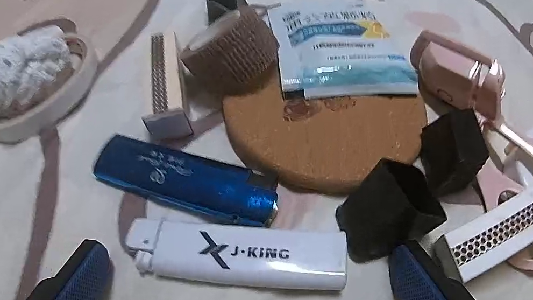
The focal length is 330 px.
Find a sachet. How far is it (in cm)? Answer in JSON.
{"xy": [341, 51], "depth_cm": 15.2}
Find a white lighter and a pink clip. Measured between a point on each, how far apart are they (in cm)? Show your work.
White lighter: at (282, 263), depth ≈ 10.3 cm
Pink clip: at (458, 68), depth ≈ 12.9 cm
Difference across the image ≈ 11.3 cm
Depth difference = 12.9 - 10.3 = 2.6 cm
Straight-line distance = √(difference across the image² + depth difference²) = √(11.3² + 2.6²) = 11.6 cm
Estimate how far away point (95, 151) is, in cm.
14.6
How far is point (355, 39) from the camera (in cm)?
16.1
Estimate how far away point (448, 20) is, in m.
0.198
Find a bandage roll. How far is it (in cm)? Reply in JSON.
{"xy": [229, 51], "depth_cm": 13.9}
